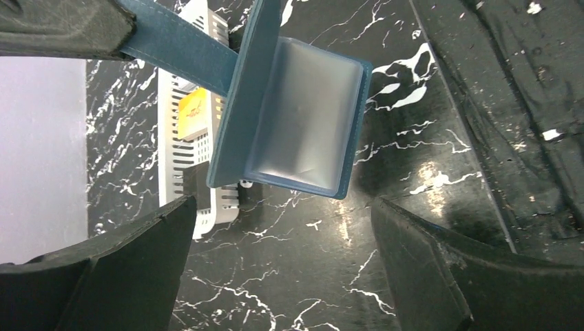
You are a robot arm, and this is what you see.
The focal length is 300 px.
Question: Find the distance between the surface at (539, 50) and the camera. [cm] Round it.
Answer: 17 cm

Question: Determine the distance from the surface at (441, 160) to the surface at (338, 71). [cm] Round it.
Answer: 10 cm

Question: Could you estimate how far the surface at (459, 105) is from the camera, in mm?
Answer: 198 mm

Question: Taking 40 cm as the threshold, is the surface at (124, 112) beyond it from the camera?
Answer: yes

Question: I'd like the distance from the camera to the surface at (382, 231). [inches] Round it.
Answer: 5 in

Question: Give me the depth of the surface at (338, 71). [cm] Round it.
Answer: 15 cm

